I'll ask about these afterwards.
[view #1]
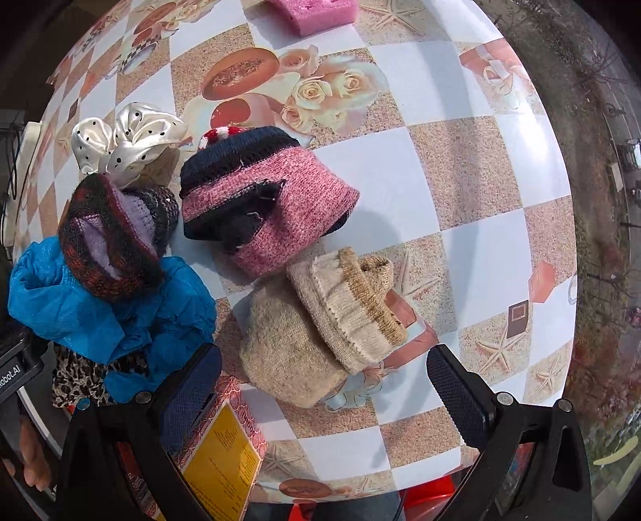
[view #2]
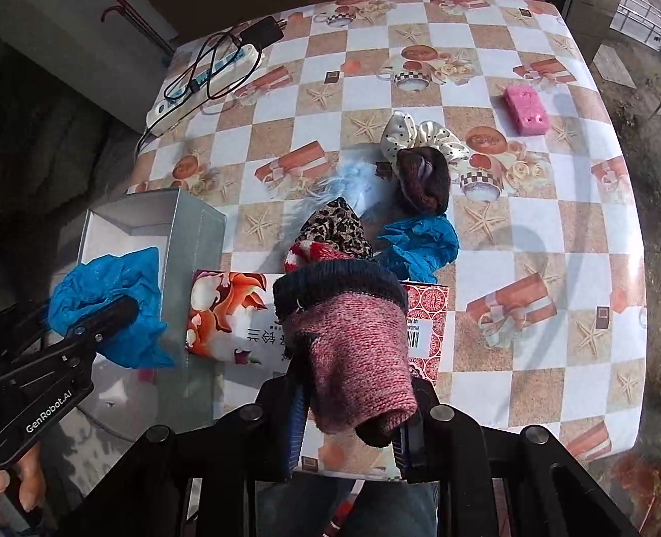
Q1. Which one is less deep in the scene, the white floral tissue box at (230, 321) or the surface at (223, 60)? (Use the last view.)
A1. It's the white floral tissue box at (230, 321).

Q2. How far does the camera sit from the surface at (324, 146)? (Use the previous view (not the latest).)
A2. Maybe 12 cm.

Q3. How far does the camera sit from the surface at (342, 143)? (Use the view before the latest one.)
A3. It's roughly 12 cm from the lens.

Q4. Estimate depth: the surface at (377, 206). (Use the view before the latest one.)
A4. Around 12 cm.

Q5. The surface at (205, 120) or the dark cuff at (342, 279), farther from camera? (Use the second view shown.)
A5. The surface at (205, 120), by depth.

